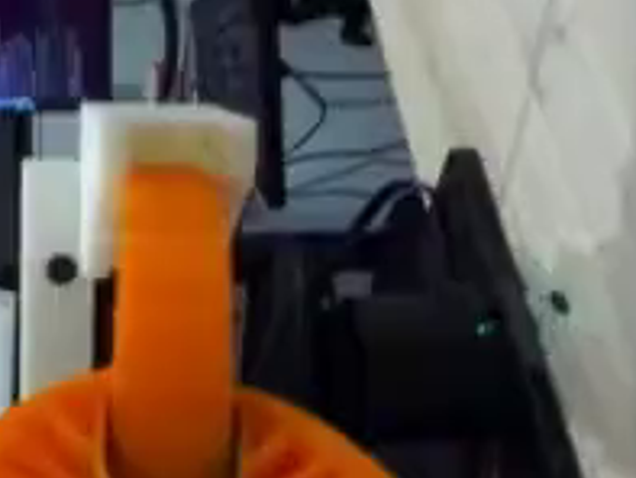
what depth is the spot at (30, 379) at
I'd say 29.5 cm.
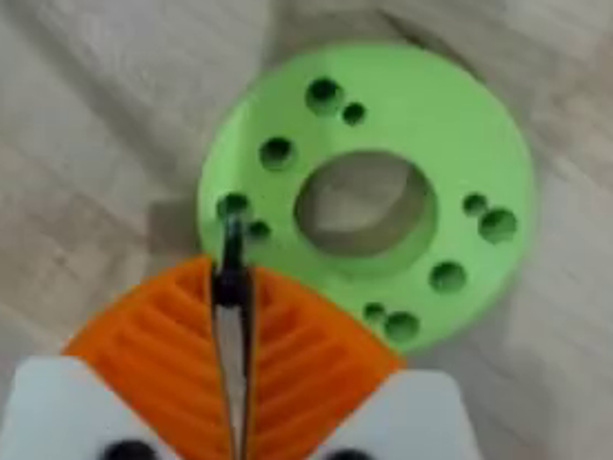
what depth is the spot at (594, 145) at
I'd say 23.6 cm.
